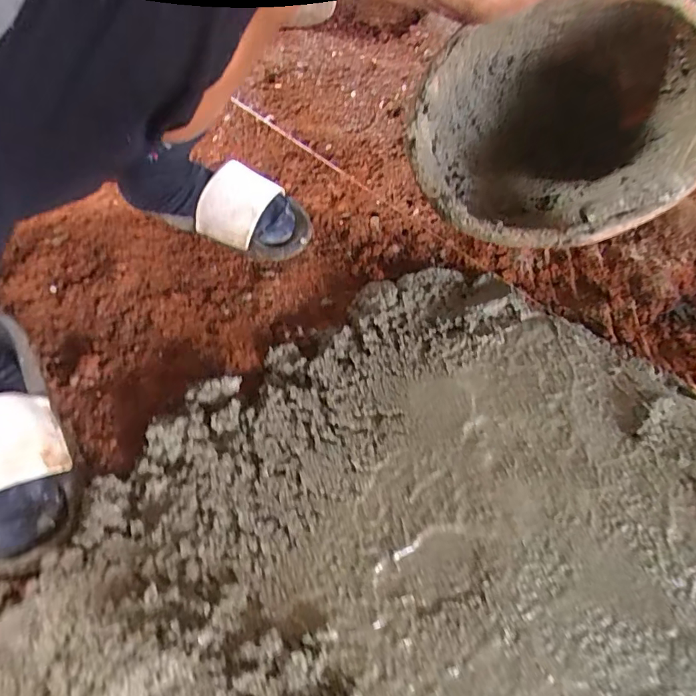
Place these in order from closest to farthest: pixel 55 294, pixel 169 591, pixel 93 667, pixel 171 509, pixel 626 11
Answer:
pixel 93 667 → pixel 169 591 → pixel 171 509 → pixel 626 11 → pixel 55 294

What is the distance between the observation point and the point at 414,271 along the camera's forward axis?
23.43 inches

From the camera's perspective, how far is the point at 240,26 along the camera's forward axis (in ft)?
1.079

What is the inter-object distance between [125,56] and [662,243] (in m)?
0.673

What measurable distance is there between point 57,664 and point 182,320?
0.319 m

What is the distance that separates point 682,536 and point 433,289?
0.325 meters

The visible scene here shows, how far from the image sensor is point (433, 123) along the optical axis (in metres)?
0.530

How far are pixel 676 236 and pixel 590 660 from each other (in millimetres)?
562

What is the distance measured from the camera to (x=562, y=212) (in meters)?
0.554

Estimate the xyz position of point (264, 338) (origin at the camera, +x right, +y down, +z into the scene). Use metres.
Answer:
(-0.089, -0.010, 0.516)

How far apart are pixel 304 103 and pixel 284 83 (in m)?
0.061

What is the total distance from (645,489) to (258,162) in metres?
0.624

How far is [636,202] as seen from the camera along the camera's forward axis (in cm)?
43.8

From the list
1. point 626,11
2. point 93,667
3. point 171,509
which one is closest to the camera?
point 93,667

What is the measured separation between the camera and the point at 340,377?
0.476 metres

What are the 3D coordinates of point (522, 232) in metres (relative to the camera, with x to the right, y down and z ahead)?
(0.179, -0.118, 0.485)

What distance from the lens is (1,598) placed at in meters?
0.369

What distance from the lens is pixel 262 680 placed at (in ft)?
1.078

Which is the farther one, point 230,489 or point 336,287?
point 336,287

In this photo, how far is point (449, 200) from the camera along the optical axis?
1.648 ft

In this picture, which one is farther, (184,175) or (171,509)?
(184,175)

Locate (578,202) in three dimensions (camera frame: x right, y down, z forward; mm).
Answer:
(272, -172, 556)

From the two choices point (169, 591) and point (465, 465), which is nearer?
point (169, 591)
